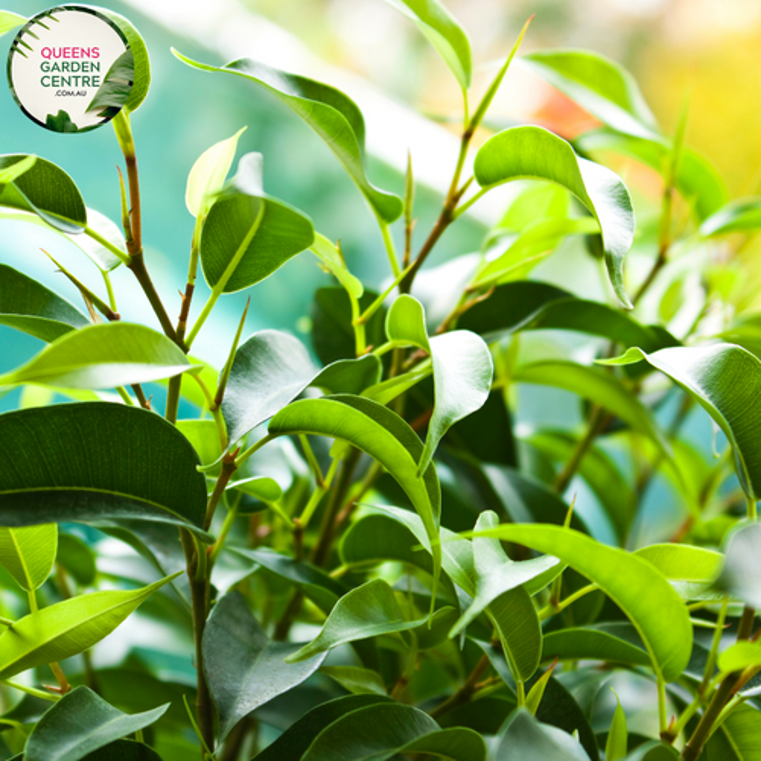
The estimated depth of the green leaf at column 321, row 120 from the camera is 25.3 centimeters.
